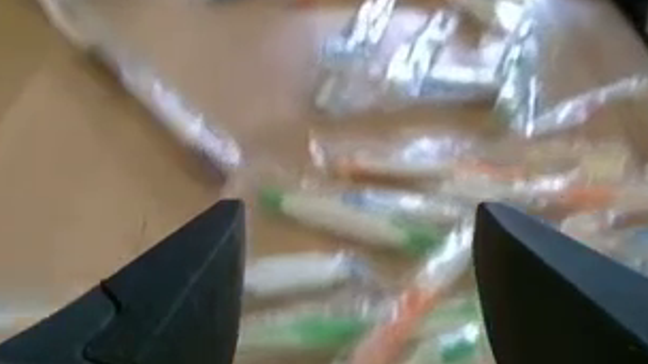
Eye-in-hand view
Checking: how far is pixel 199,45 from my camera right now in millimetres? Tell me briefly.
Around 398 millimetres.

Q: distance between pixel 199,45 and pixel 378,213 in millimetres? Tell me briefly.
Around 153 millimetres, point to point.

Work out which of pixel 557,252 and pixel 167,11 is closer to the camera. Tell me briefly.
Pixel 557,252, it seems.

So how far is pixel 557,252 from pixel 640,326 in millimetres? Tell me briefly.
Looks like 19 millimetres.

